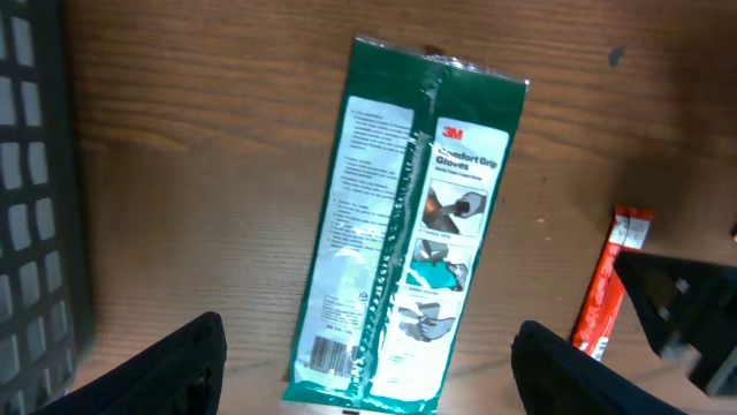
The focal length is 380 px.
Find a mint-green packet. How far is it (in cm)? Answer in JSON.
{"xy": [431, 108], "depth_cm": 28.6}
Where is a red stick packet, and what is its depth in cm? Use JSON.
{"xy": [630, 223], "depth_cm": 32.1}
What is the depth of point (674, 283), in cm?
23.0
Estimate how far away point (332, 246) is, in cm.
29.8
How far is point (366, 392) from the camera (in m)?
0.32
